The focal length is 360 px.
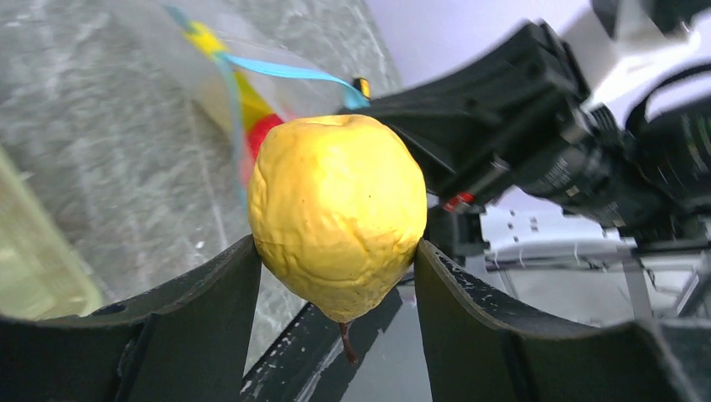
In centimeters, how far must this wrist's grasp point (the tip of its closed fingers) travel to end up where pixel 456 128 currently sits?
10.3

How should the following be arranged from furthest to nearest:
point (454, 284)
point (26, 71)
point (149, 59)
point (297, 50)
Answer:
point (297, 50) > point (149, 59) > point (26, 71) > point (454, 284)

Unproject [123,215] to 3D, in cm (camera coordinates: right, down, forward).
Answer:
(-20.0, 1.1, 31.1)

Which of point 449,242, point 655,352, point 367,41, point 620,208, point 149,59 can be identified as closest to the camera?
point 655,352

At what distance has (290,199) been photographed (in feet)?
0.387

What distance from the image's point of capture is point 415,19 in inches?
25.55

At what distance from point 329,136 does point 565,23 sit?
0.585 meters

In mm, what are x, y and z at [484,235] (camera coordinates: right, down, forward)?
(166, 42, 463)

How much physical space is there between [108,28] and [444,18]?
1.665ft

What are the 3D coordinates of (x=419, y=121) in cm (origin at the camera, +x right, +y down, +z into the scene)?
(3.7, -4.7, 20.5)

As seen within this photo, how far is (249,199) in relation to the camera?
129 millimetres

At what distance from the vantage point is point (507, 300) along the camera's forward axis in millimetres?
86

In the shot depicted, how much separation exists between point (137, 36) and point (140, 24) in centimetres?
1.5

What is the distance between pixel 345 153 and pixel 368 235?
2.8cm

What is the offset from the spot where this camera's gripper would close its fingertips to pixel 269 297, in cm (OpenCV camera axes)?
(-8.8, 8.7, 25.2)

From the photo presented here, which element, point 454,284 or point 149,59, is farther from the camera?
point 149,59

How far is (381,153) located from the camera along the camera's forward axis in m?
0.127

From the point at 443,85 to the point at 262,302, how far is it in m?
0.298

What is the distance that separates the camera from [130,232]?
31.3 centimetres

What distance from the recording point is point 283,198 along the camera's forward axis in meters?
0.119

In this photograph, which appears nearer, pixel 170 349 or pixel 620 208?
pixel 170 349

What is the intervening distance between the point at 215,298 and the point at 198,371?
1.8 centimetres

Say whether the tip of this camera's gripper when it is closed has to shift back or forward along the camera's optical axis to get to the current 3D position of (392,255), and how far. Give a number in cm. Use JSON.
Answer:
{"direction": "back", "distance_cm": 2.1}

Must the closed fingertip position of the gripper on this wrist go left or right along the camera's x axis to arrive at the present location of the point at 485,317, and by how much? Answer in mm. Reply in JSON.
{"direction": "right", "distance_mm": 32}

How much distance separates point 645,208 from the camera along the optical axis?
231mm

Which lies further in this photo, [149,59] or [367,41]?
[367,41]

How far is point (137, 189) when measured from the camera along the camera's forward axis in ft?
1.060
